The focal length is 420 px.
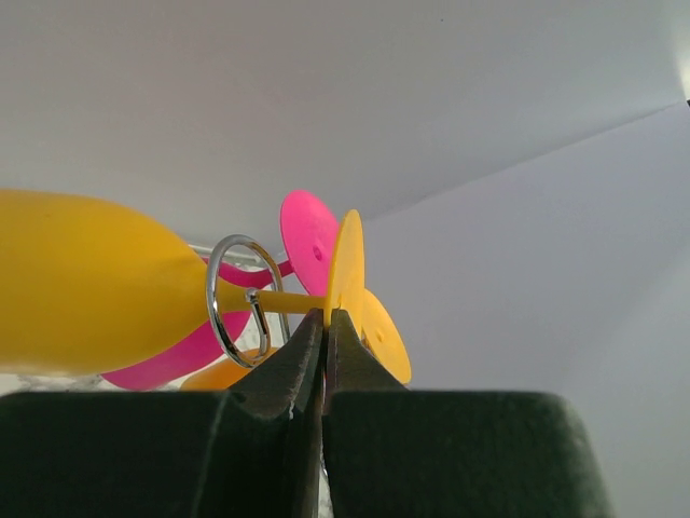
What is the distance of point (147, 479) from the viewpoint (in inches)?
1.19

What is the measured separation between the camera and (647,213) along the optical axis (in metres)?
0.800

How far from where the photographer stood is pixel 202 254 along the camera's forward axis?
771 millimetres

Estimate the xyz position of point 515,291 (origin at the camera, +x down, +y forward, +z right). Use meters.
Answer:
(0.057, 0.868, 0.345)

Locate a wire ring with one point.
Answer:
(243,297)

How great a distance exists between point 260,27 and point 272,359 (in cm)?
29.5

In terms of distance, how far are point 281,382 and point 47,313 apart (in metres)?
0.091

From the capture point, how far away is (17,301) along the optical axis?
12.4cm

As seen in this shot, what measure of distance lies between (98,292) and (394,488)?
0.133 meters

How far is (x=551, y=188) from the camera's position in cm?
85.8

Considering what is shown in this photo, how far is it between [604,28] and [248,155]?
1.345 feet

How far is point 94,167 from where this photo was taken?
433 millimetres

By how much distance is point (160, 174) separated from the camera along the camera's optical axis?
1.597ft

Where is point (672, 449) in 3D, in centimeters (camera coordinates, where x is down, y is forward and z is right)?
(33.6, 76.0, 58.8)

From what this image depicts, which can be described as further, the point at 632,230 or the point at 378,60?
the point at 632,230

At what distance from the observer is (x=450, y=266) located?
913mm

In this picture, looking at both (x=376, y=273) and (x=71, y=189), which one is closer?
(x=71, y=189)
